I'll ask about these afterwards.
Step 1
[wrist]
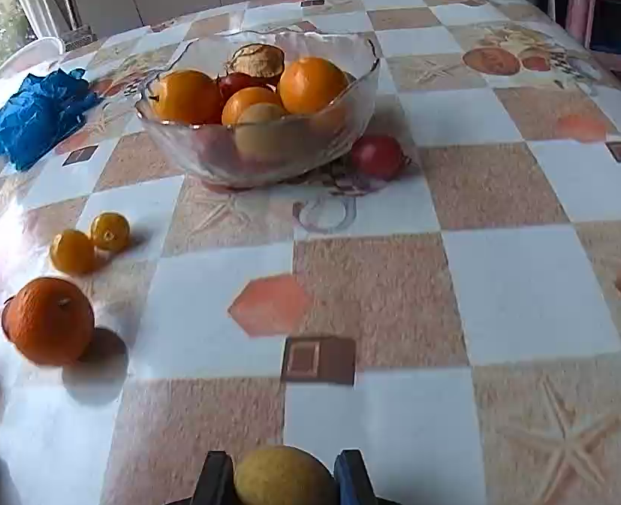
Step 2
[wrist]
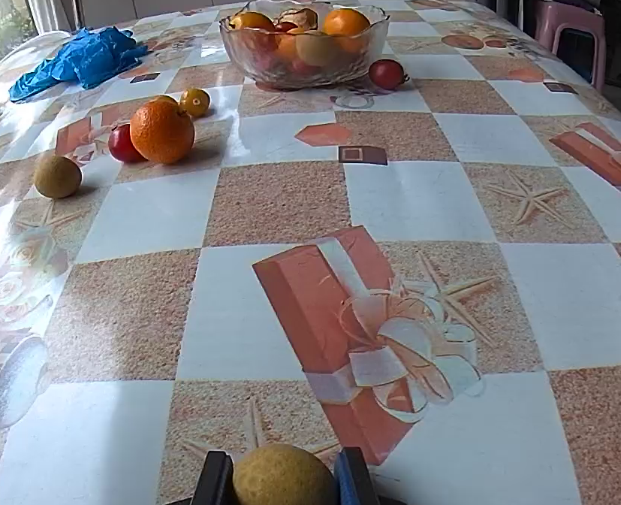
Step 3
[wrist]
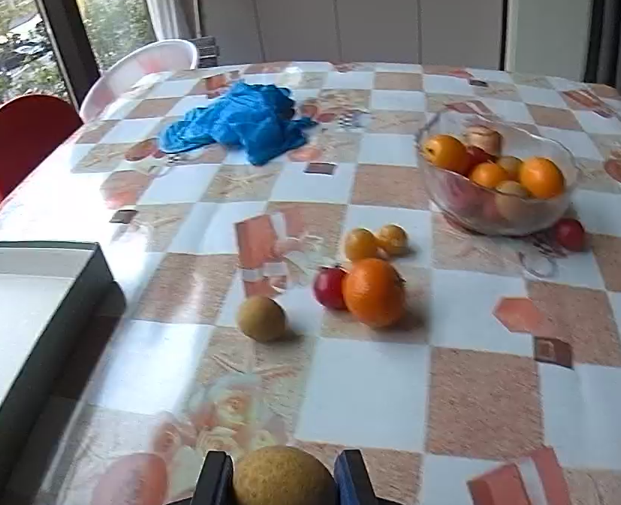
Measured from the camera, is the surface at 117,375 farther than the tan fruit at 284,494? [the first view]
Yes
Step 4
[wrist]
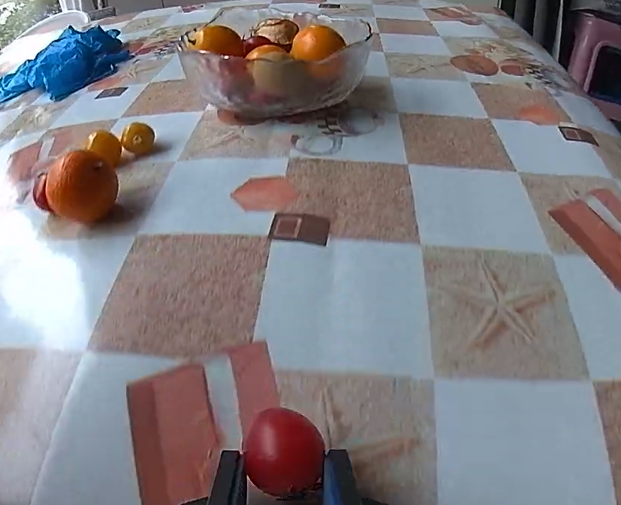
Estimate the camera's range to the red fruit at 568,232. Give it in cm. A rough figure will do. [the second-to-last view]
Around 29 cm
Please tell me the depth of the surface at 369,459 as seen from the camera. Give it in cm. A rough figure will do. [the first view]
Around 13 cm
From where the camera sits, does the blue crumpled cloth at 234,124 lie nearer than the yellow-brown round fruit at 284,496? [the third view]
No
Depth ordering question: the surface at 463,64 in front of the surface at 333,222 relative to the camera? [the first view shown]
No
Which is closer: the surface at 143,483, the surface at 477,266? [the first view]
The surface at 143,483
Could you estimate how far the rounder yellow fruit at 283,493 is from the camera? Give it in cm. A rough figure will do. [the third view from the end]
Around 9 cm
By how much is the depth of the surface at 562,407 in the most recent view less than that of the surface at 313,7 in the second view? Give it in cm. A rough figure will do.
22 cm
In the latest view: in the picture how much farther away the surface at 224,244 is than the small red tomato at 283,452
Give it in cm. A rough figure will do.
Around 9 cm
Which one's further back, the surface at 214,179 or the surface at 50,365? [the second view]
The surface at 214,179
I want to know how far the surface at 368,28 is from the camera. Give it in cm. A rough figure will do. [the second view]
Around 29 cm
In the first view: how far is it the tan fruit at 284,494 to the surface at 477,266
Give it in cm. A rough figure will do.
Around 12 cm
